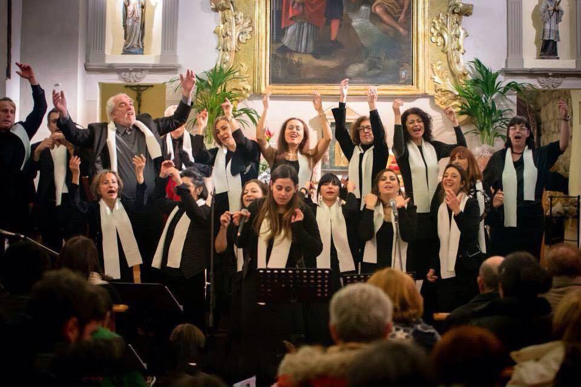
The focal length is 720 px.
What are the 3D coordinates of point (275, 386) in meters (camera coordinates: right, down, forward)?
(-0.09, 1.13, 4.20)

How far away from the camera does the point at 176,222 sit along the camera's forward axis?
22.1ft

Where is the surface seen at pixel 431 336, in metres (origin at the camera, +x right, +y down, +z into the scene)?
(0.63, 0.64, 3.20)

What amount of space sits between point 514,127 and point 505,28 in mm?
3390

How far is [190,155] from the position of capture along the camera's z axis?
7.90m

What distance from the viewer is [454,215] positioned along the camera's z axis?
22.1 ft

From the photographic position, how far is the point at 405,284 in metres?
3.24

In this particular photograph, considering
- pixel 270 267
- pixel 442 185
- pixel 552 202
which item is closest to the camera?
pixel 270 267

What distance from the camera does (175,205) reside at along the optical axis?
22.8 ft

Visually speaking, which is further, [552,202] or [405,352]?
[552,202]

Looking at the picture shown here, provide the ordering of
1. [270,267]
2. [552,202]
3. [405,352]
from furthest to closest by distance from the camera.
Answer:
[552,202] > [270,267] > [405,352]

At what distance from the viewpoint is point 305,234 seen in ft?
19.5

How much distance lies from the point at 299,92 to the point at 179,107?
323cm

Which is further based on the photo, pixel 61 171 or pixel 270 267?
pixel 61 171

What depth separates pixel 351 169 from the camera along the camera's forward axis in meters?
7.12

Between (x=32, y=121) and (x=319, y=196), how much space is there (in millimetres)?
3011

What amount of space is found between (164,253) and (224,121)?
1.53 meters

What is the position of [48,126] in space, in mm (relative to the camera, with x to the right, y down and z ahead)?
(-2545, -704, 7559)

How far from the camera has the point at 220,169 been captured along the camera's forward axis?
7.35 m

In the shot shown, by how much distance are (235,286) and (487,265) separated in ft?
9.78

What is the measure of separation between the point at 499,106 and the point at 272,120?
10.5ft

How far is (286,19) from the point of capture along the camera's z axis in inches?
405

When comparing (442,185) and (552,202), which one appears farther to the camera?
(552,202)
